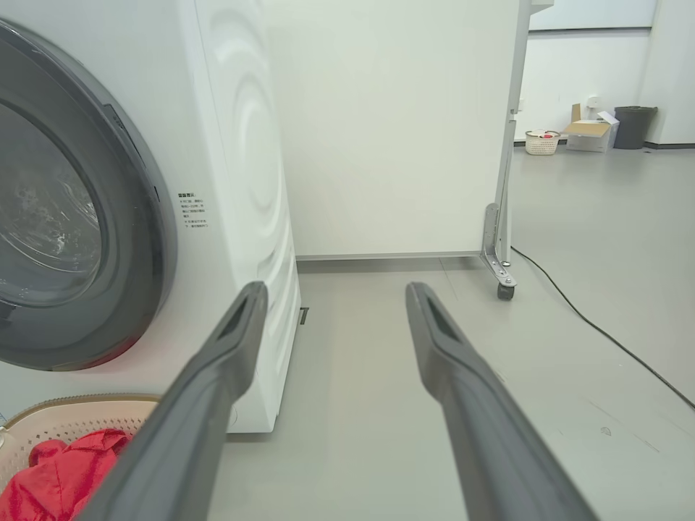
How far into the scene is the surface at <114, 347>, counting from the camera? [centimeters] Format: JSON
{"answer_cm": 45.3}
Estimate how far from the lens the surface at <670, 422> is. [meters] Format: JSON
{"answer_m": 0.634}
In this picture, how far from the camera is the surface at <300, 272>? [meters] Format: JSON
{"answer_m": 1.198}
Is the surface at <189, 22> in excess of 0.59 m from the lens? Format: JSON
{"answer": false}
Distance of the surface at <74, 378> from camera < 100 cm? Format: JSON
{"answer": true}
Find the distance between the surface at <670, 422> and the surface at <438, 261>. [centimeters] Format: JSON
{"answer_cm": 70.2}
